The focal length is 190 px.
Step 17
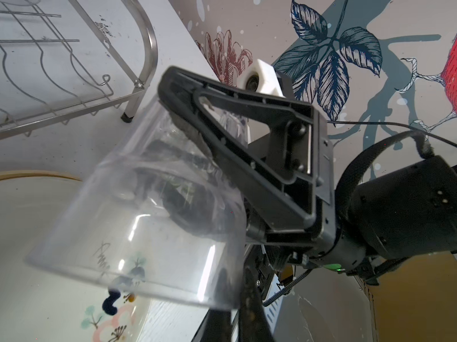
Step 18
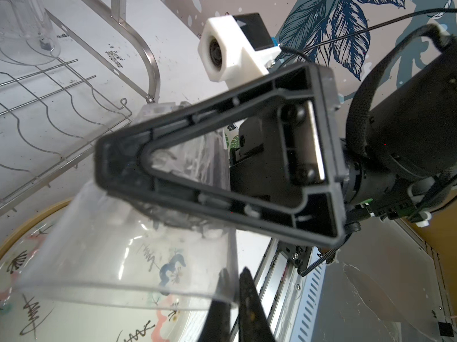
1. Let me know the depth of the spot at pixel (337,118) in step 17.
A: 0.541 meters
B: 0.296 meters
A
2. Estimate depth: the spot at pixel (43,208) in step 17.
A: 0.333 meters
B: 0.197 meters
B
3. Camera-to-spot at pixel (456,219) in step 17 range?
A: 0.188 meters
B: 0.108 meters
B
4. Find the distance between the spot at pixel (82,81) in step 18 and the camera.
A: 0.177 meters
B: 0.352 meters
B
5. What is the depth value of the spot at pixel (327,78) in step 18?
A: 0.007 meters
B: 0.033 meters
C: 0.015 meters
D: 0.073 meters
D
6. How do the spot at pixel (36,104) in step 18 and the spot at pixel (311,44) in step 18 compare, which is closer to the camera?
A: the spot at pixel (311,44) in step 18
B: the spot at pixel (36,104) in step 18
B
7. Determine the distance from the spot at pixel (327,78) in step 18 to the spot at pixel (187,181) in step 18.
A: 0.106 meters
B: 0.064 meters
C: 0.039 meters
B
